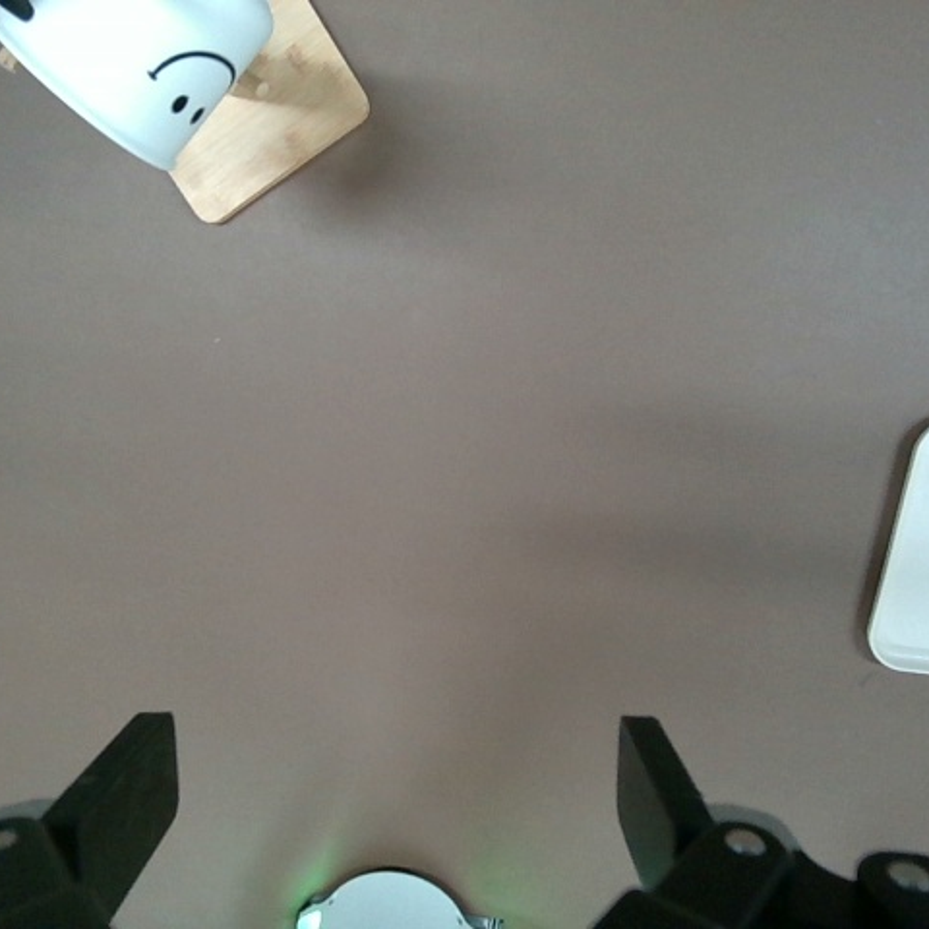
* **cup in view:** YES
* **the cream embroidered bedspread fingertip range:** cream embroidered bedspread not visible
